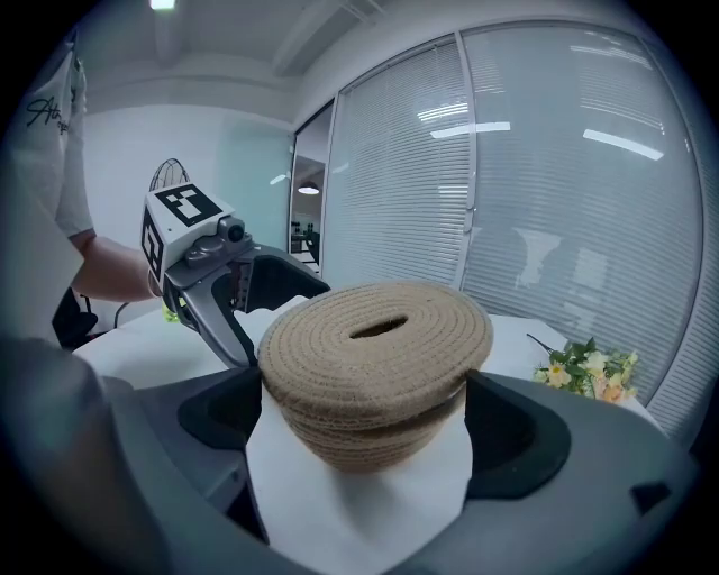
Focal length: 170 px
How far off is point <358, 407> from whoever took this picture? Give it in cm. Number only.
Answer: 7.6
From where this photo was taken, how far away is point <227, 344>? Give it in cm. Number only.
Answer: 9.4
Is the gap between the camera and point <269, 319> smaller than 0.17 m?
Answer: no
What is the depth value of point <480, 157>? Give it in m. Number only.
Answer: 0.516
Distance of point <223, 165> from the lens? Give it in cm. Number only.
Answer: 125.6
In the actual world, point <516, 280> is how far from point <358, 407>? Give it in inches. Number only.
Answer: 29.5
